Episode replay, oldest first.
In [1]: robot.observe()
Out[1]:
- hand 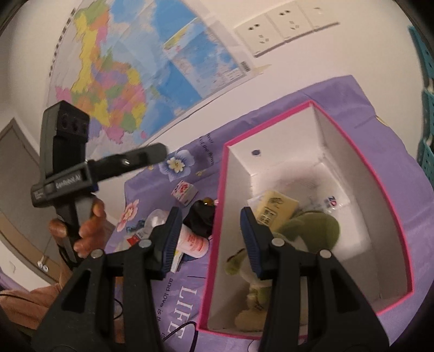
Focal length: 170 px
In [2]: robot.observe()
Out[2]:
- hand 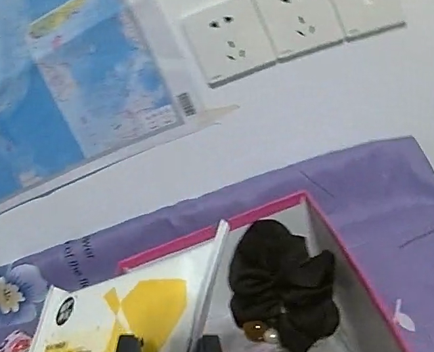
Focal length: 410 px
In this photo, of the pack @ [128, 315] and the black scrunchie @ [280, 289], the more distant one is the black scrunchie.
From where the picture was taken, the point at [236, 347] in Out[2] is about 12.8 inches away.
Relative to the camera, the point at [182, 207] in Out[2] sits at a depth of 19.7 inches.
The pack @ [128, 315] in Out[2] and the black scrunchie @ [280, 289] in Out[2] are 7.3 inches apart.
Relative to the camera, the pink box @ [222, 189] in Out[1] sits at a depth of 8.7 inches.
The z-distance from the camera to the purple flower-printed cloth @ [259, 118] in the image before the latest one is 15.7 inches.
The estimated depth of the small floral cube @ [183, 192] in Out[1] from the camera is 16.5 inches.
